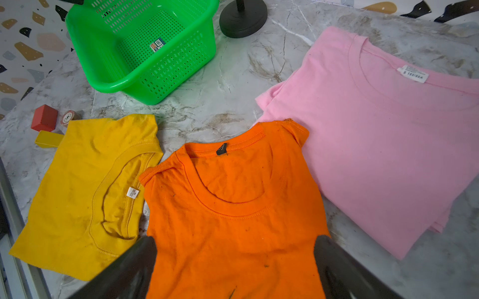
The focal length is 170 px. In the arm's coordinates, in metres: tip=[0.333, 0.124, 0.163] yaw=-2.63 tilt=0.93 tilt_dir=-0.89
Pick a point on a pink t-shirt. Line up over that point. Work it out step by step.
Pink t-shirt: pixel (391, 146)
Spot straight below the gripper: (260, 238)
Offset right in the picture ~ 0.182 m
Offset up in the picture ~ 0.105 m
Picture right, in the arm's axes = (cos(yaw), sin(yaw)) = (cos(-2.63), sin(-2.63)) = (-0.872, -0.490)
Picture up, in the arm's axes = (-sin(yaw), cos(yaw)) = (0.490, -0.872)
Move = offset right * picture right + offset up * picture up = 0.182 * (-0.872, -0.490) + 0.105 * (0.490, -0.872) = (-0.107, -0.181) m
Target = tip + move = (0.333, 0.124) + (-0.107, -0.181) = (0.226, -0.057) m
Distance to move = sqrt((-0.107)**2 + (-0.181)**2) = 0.210 m
Already lined up (within 0.02 m)? 0.210 >= 0.02, so no
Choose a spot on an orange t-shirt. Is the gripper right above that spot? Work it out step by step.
Orange t-shirt: pixel (238, 217)
Spot straight below the gripper: (260, 238)
Offset right in the picture ~ -0.029 m
Offset up in the picture ~ 0.024 m
Picture right, in the arm's axes = (cos(yaw), sin(yaw)) = (cos(-2.63), sin(-2.63)) = (-0.872, -0.490)
Picture up, in the arm's axes = (-sin(yaw), cos(yaw)) = (0.490, -0.872)
Move = offset right * picture right + offset up * picture up = -0.029 * (-0.872, -0.490) + 0.024 * (0.490, -0.872) = (0.037, -0.007) m
Target = tip + move = (0.333, 0.124) + (0.037, -0.007) = (0.370, 0.117) m
Distance to move = sqrt(0.037**2 + (-0.007)**2) = 0.038 m
Lined up (within 0.02 m)? 0.038 >= 0.02, so no
